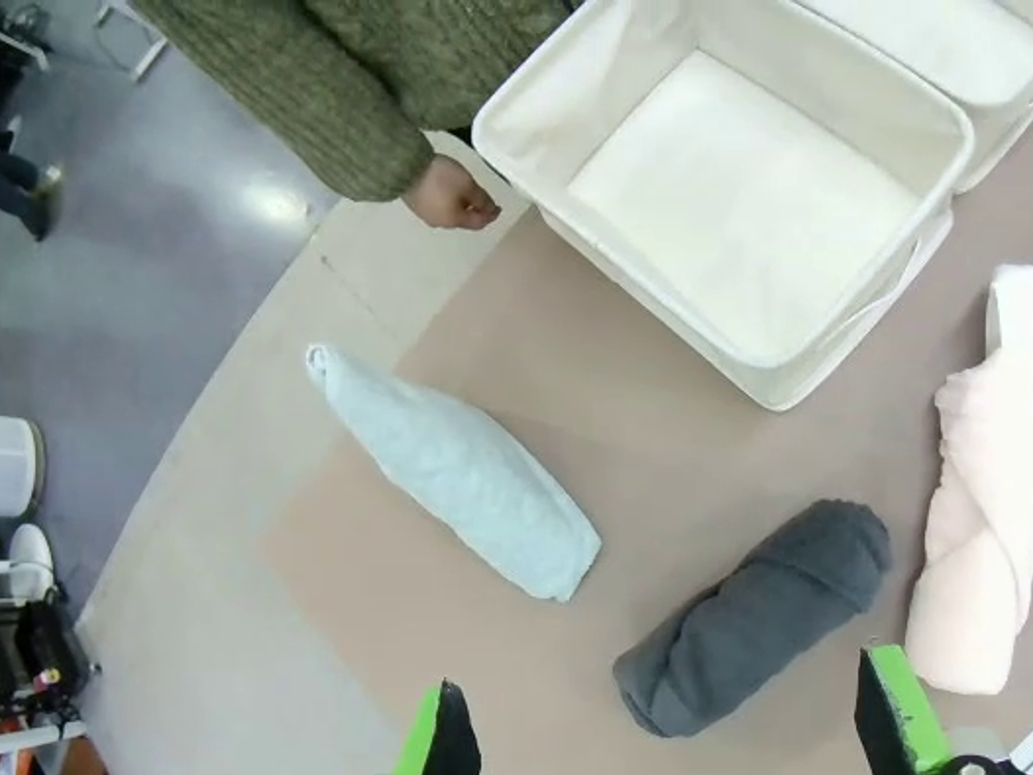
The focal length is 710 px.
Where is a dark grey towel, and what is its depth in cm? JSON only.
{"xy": [817, 569], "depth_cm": 43.3}
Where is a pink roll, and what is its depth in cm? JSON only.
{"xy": [996, 407], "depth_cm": 39.8}
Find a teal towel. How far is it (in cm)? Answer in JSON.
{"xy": [434, 446], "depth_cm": 45.8}
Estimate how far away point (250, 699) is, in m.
1.769
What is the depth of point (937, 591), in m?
0.419
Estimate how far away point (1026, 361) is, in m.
0.392
